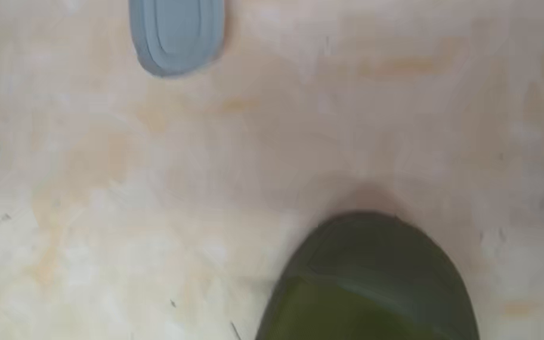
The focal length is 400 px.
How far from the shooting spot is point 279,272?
24.0 centimetres

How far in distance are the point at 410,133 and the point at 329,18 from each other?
83mm

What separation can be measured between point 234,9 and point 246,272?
0.527 feet

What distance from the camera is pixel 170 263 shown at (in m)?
0.242

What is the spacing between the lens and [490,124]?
0.824 ft

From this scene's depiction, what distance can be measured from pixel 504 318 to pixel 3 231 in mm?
304

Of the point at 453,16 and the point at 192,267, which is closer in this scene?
the point at 192,267

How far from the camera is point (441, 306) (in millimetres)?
203

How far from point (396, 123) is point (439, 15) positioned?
66 mm

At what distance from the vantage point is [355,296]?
199 millimetres

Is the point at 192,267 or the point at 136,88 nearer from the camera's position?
the point at 192,267

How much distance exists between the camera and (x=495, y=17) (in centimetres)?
26.3

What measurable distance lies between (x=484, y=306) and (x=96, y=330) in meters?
0.218

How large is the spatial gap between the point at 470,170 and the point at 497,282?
55 mm

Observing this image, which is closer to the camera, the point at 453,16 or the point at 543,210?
the point at 543,210

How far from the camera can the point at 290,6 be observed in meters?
0.270

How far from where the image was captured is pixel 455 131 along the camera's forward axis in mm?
251

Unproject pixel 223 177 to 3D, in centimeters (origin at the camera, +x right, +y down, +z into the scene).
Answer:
(-3.2, 0.4, 25.1)

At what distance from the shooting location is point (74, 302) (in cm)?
23.9

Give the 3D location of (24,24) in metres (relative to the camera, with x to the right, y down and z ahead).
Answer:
(-0.190, -0.105, 0.278)

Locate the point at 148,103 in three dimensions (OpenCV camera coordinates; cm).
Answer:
(-8.5, -4.2, 26.2)
